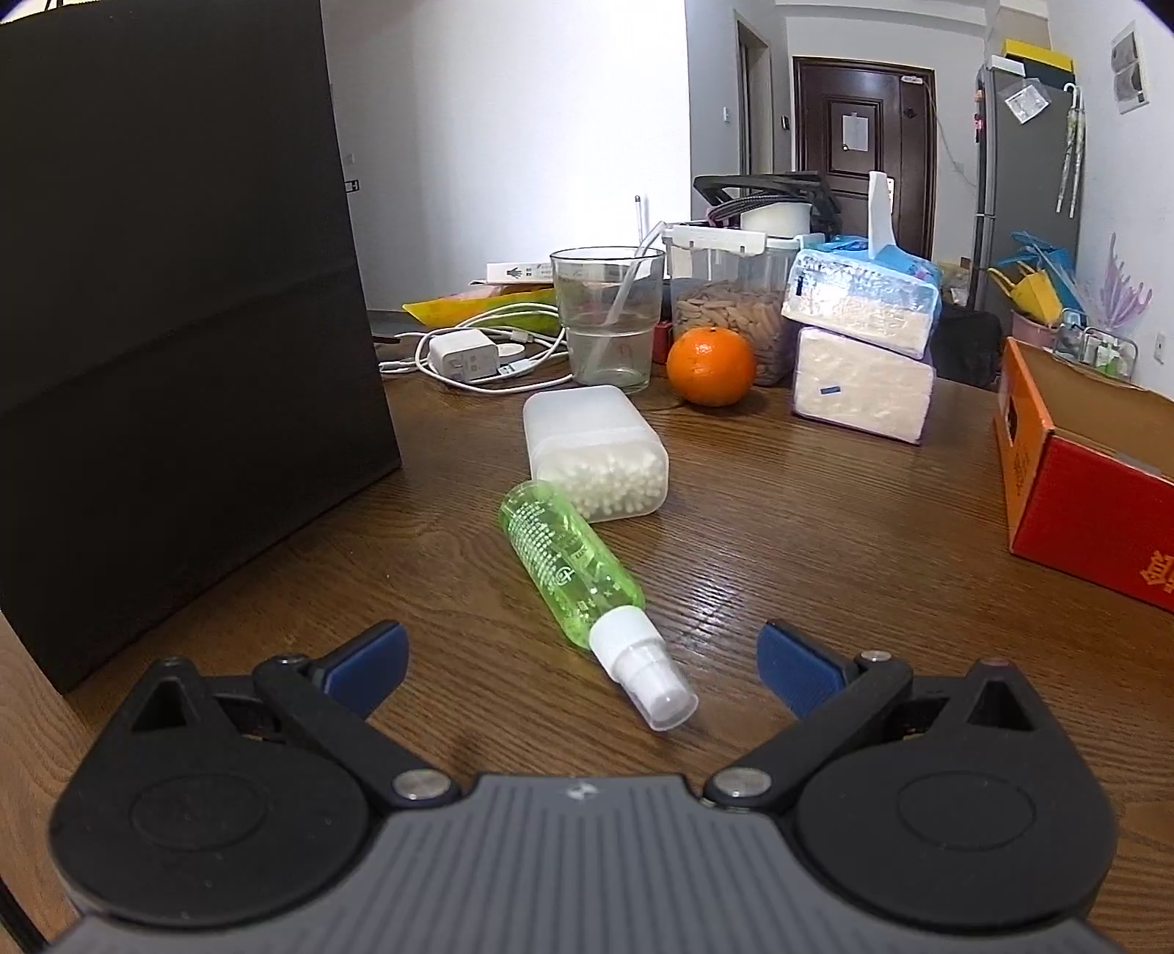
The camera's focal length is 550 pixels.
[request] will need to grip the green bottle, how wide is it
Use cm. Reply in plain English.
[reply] 3.1 cm
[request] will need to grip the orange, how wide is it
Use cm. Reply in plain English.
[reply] 6.4 cm
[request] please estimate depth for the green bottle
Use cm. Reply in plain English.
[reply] Roughly 18.8 cm.
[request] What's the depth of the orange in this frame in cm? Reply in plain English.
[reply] Somewhere near 36.3 cm.
